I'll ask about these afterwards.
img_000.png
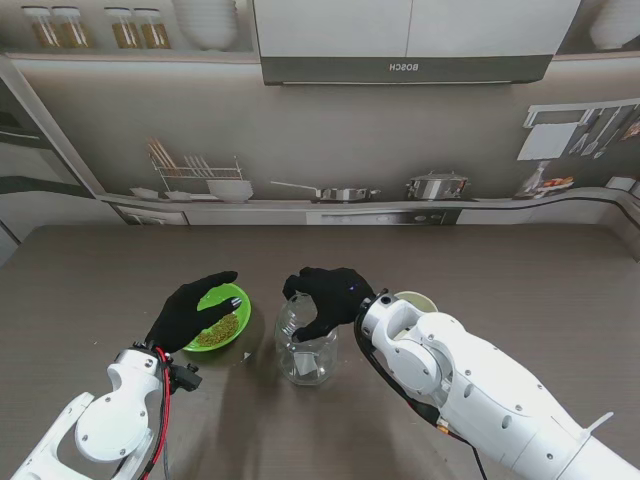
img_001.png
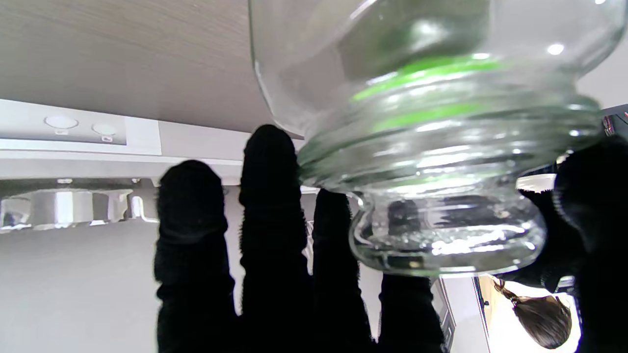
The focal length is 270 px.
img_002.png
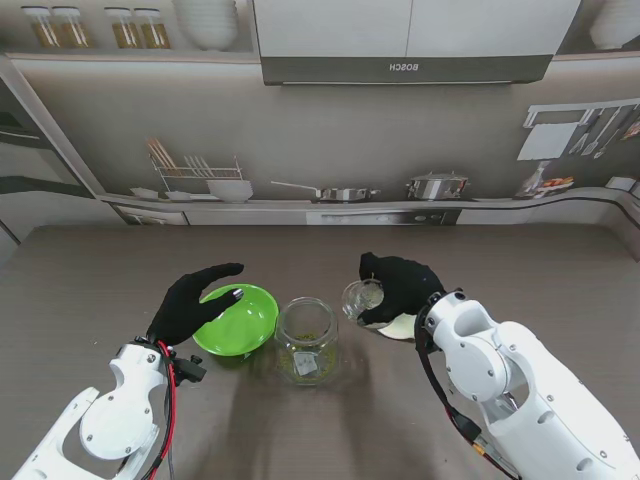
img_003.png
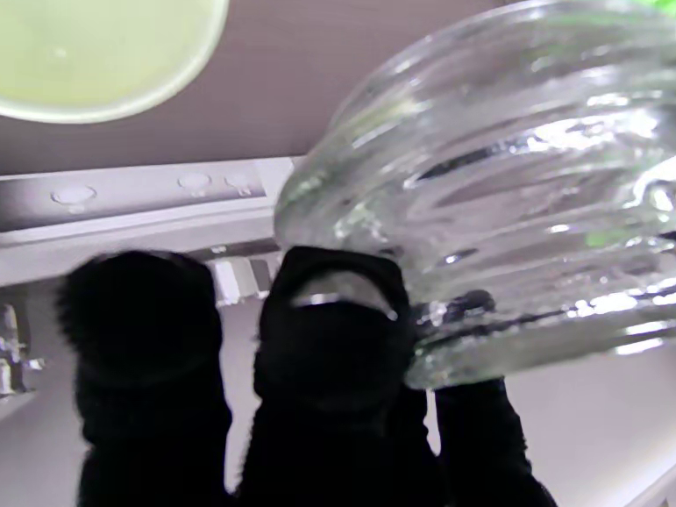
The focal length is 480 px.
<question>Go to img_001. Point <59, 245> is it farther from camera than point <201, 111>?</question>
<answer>No.</answer>
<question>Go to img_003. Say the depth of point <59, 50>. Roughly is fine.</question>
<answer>7 in.</answer>
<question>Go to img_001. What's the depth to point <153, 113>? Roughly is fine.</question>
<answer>15 in.</answer>
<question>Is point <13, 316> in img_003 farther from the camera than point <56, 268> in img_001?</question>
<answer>Yes.</answer>
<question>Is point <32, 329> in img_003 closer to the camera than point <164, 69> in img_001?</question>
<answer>No.</answer>
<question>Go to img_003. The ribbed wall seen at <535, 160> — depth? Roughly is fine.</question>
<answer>3 in.</answer>
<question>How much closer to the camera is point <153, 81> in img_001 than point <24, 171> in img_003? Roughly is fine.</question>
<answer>5 in.</answer>
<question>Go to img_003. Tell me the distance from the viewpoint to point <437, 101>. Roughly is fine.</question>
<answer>3 in.</answer>
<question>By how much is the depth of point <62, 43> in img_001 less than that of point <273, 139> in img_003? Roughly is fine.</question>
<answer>10 in.</answer>
